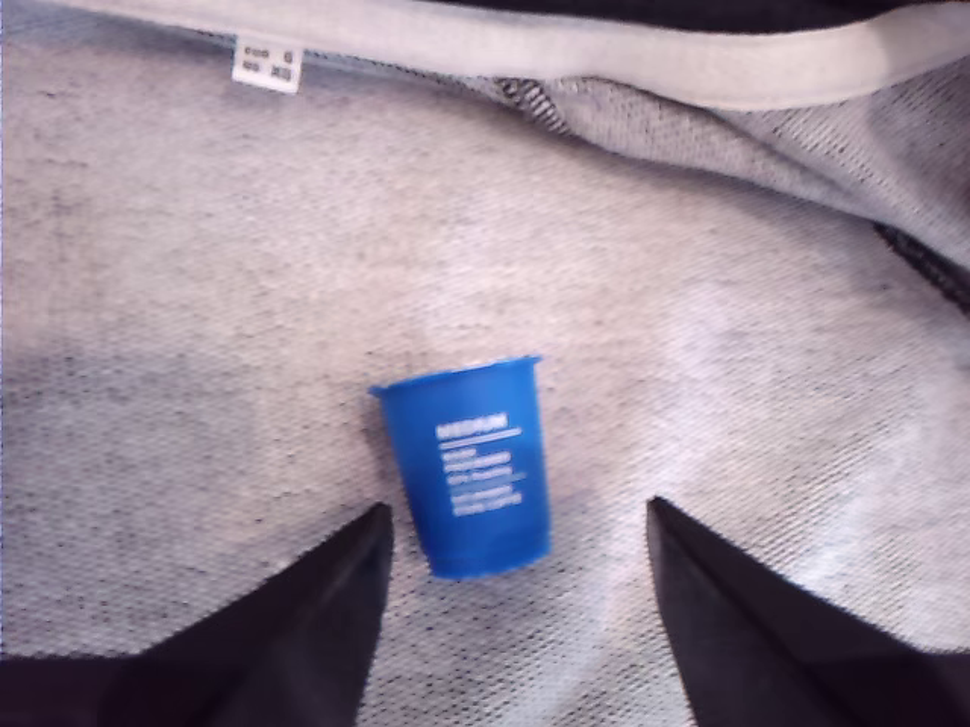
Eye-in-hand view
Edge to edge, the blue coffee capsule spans 2.6 cm.
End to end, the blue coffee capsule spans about 3.7 cm.
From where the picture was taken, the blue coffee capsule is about 11.7 cm away.
